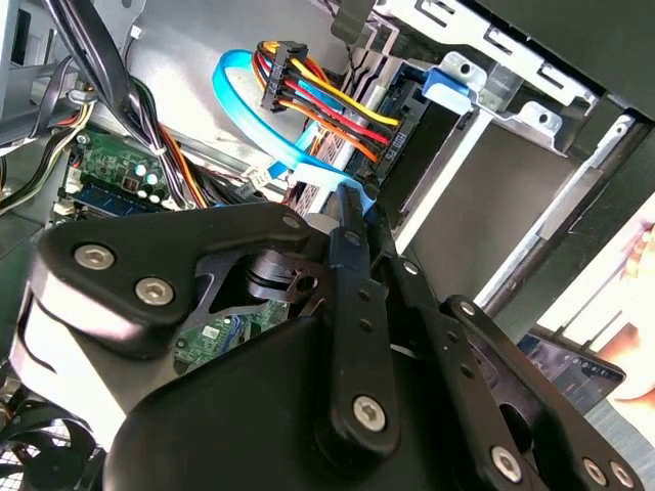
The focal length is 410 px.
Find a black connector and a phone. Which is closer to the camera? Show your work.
Black connector: pixel (290, 50), depth ≈ 13.8 cm
Phone: pixel (585, 378), depth ≈ 42.3 cm
Comparison: 13.8 < 42.3
Answer: black connector
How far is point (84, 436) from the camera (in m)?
0.32
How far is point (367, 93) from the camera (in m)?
0.16
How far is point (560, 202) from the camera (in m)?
0.15
